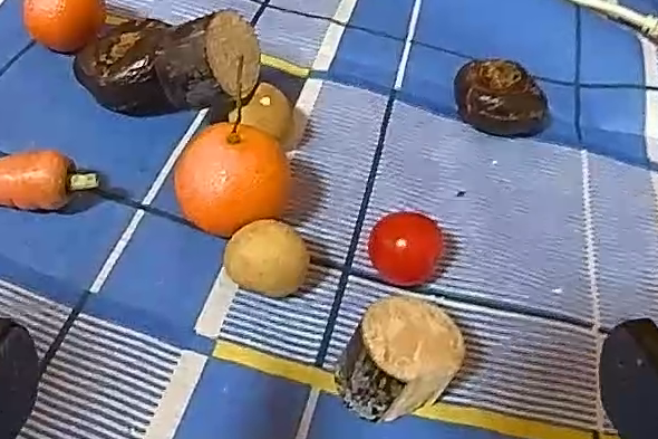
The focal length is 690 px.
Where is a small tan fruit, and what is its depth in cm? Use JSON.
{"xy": [267, 254], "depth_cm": 20.9}
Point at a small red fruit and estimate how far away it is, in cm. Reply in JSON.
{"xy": [403, 244], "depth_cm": 22.2}
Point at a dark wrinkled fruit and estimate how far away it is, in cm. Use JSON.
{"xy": [496, 92], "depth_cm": 29.6}
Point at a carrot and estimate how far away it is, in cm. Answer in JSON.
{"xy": [31, 178], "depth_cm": 21.9}
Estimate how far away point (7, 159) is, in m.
0.223
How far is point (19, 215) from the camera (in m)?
0.227
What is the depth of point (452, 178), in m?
0.278
